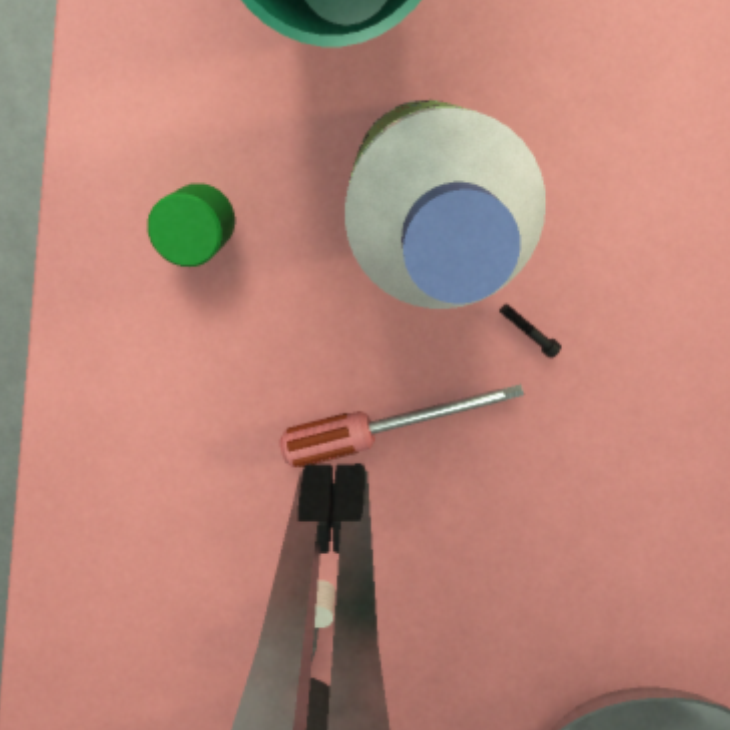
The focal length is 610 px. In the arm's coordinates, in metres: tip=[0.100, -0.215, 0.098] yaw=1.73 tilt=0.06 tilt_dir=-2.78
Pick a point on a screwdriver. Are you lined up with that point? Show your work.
Screwdriver: at (361, 430)
Spot straight below the gripper: (357, 264)
Error right in the image ~ 0.001 m
Error up in the image ~ -0.083 m
Image right, in the arm's axes = (cos(yaw), sin(yaw)) = (cos(1.73), sin(1.73)) = (-0.159, 0.987)
Image up, in the arm's axes = (-sin(yaw), cos(yaw)) = (-0.987, -0.159)
Move = error right * image right + error up * image up = 0.001 * (-0.159, 0.987) + (-0.083) * (-0.987, -0.159) = (0.082, 0.014) m
Target = tip + move = (0.100, -0.215) + (0.082, 0.014) = (0.182, -0.201) m
Length of the move = sqrt(0.082**2 + 0.014**2) = 0.083 m
Lined up (within 0.02 m)? 0.083 >= 0.02, so no
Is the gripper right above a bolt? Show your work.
Bolt: at (536, 335)
Spot straight below the gripper: (357, 264)
Error right in the image ~ 0.090 m
Error up in the image ~ -0.037 m
Image right, in the arm's axes = (cos(yaw), sin(yaw)) = (cos(1.73), sin(1.73)) = (-0.159, 0.987)
Image up, in the arm's axes = (-sin(yaw), cos(yaw)) = (-0.987, -0.159)
Move = error right * image right + error up * image up = 0.090 * (-0.159, 0.987) + (-0.037) * (-0.987, -0.159) = (0.022, 0.095) m
Target = tip + move = (0.100, -0.215) + (0.022, 0.095) = (0.122, -0.120) m
Length of the move = sqrt(0.022**2 + 0.095**2) = 0.098 m
Lined up (within 0.02 m)? 0.098 >= 0.02, so no
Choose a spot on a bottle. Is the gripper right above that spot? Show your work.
Bottle: at (452, 217)
Spot straight below the gripper: (357, 264)
Error right in the image ~ 0.030 m
Error up in the image ~ 0.053 m
Image right, in the arm's axes = (cos(yaw), sin(yaw)) = (cos(1.73), sin(1.73)) = (-0.159, 0.987)
Image up, in the arm's axes = (-sin(yaw), cos(yaw)) = (-0.987, -0.159)
Move = error right * image right + error up * image up = 0.030 * (-0.159, 0.987) + 0.053 * (-0.987, -0.159) = (-0.057, 0.021) m
Target = tip + move = (0.100, -0.215) + (-0.057, 0.021) = (0.043, -0.194) m
Length of the move = sqrt((-0.057)**2 + 0.021**2) = 0.061 m
Lined up (within 0.02 m)? 0.061 >= 0.02, so no
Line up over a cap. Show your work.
Cap: at (323, 604)
Spot straight below the gripper: (357, 264)
Error right in the image ~ -0.026 m
Error up in the image ~ -0.206 m
Image right, in the arm's axes = (cos(yaw), sin(yaw)) = (cos(1.73), sin(1.73)) = (-0.159, 0.987)
Image up, in the arm's axes = (-sin(yaw), cos(yaw)) = (-0.987, -0.159)
Move = error right * image right + error up * image up = -0.026 * (-0.159, 0.987) + (-0.206) * (-0.987, -0.159) = (0.207, 0.007) m
Target = tip + move = (0.100, -0.215) + (0.207, 0.007) = (0.307, -0.208) m
Length of the move = sqrt(0.207**2 + 0.007**2) = 0.207 m
Lined up already (within 0.02 m)? 0.207 >= 0.02, so no
